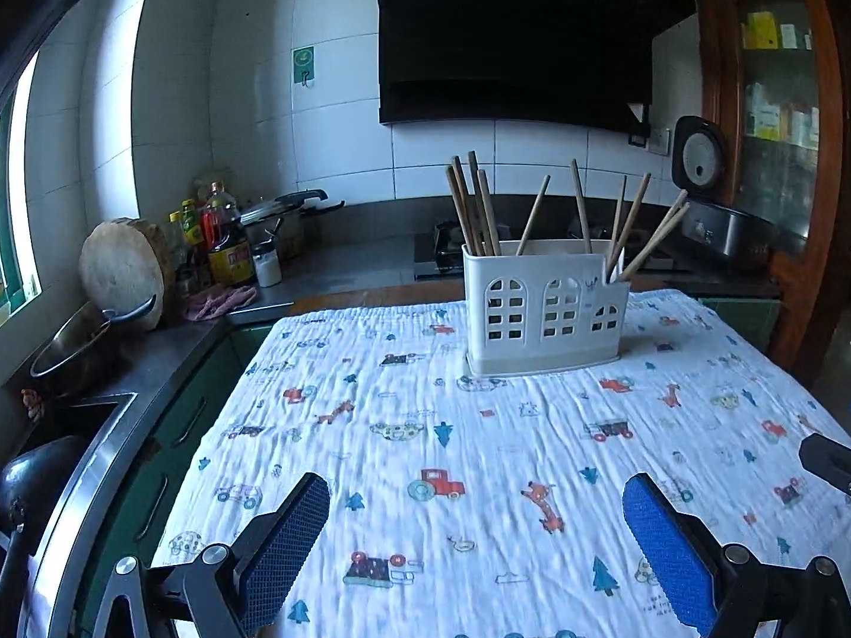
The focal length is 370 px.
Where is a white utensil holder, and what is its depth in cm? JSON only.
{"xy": [543, 310], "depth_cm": 38.8}
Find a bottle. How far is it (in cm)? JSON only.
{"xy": [229, 256], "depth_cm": 73.6}
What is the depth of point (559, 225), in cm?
118.8
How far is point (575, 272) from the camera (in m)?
0.368
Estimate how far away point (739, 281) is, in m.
0.855
